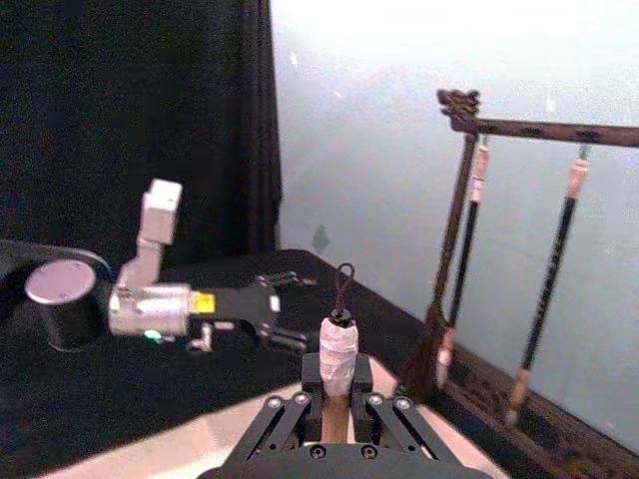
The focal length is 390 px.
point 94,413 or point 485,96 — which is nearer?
point 94,413

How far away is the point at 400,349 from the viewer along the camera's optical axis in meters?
0.605

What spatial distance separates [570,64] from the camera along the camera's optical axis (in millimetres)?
431

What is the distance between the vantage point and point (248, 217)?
106.6 centimetres

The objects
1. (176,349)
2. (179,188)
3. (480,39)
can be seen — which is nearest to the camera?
(179,188)

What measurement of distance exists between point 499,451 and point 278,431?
15.97 inches

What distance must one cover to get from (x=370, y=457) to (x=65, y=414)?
1.609ft

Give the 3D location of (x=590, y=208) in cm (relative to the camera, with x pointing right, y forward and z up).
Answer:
(30.5, 43.5, 3.5)

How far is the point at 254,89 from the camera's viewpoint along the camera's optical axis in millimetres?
974

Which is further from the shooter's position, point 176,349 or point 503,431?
point 176,349

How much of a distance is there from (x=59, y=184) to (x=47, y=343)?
1.369 ft

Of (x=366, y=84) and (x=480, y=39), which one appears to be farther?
(x=366, y=84)

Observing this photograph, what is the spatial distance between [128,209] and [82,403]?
0.563 meters

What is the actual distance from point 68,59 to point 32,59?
61 mm

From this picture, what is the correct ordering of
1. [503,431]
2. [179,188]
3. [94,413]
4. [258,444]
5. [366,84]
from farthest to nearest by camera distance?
[366,84] → [94,413] → [503,431] → [179,188] → [258,444]

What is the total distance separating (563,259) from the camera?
469mm

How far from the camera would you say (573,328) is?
1.549ft

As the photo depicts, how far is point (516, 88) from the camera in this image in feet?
1.592

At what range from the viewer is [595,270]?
44.2cm

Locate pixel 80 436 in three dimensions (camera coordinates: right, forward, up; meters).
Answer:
(-0.257, 0.422, -0.214)

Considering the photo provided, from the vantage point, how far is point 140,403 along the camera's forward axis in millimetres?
472

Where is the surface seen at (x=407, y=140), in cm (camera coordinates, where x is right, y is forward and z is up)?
(15.0, 65.2, 16.5)

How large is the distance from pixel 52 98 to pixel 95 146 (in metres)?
0.117
